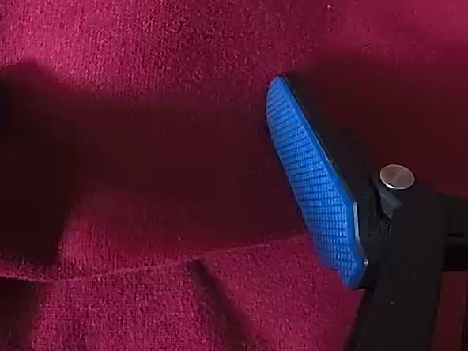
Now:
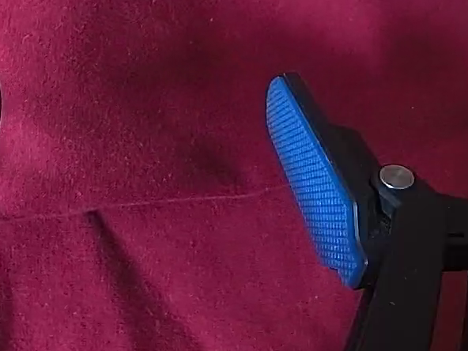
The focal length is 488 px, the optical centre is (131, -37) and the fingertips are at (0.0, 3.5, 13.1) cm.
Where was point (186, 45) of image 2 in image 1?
[301, 41]
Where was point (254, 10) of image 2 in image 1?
out of view
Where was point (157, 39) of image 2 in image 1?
[269, 36]
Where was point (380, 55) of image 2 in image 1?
out of view
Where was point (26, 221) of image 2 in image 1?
[108, 275]
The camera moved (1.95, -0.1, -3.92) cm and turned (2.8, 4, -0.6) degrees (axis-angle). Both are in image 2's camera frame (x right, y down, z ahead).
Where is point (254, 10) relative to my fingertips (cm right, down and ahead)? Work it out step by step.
In image 1: out of view, so can't triangulate
Depth ≈ 17.5 cm
Right of the camera = (x − centre x) × depth ÷ focal length = (254 − 131) × 17.5 ÷ 488 = 4.4 cm
Down from the camera = (y − centre y) × depth ÷ focal length = (10 − (-37)) × 17.5 ÷ 488 = 1.7 cm
From the fingertips = (right, down, depth) − fingertips = (4.4, 1.7, 17.5) − (0.0, 3.5, 13.1) = (4.4, -1.8, 4.4) cm
If I closed now, would that point be between the fingertips? no
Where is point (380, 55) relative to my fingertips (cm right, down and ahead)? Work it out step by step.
In image 1: out of view, so can't triangulate
Depth ≈ 16.8 cm
Right of the camera ≈ 9.6 cm
Down from the camera ≈ 3.6 cm
From the fingertips = (right, down, depth) − fingertips = (9.6, 3.6, 16.8) − (0.0, 3.5, 13.1) = (9.6, 0.1, 3.7) cm
If I closed now, would that point be between the fingertips? no
